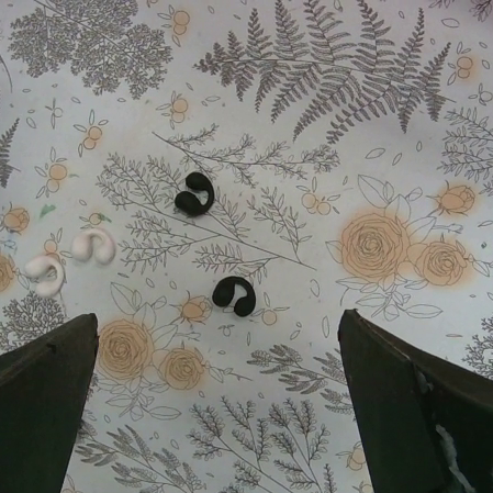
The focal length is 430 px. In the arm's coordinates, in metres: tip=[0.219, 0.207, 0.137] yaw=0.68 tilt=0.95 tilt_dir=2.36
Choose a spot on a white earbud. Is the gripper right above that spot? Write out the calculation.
White earbud: at (81, 247)
Spot straight below the gripper: (249, 312)
Offset right in the image ~ -0.109 m
Offset up in the image ~ 0.042 m
Image right, in the arm's axes = (cos(yaw), sin(yaw)) = (cos(0.68), sin(0.68)) = (0.778, 0.629)
Image up, in the arm's axes = (-sin(yaw), cos(yaw)) = (-0.629, 0.778)
Move = offset right * image right + offset up * image up = -0.109 * (0.778, 0.629) + 0.042 * (-0.629, 0.778) = (-0.111, -0.036) m
Goal = tip + move = (0.219, 0.207) + (-0.111, -0.036) = (0.108, 0.171) m
Length of the move = sqrt((-0.111)**2 + (-0.036)**2) = 0.117 m
Lined up (within 0.02 m)? 0.117 >= 0.02, so no
